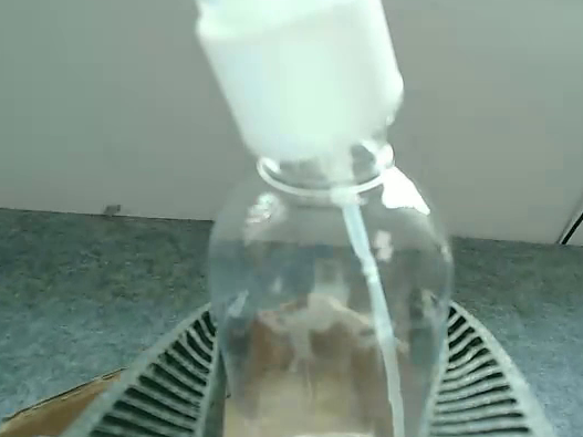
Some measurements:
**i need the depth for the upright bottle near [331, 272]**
3.6 inches.

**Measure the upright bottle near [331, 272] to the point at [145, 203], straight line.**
11.9 inches.

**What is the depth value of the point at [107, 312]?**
11.0 inches.

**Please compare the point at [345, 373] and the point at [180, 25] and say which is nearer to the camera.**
The point at [345, 373].

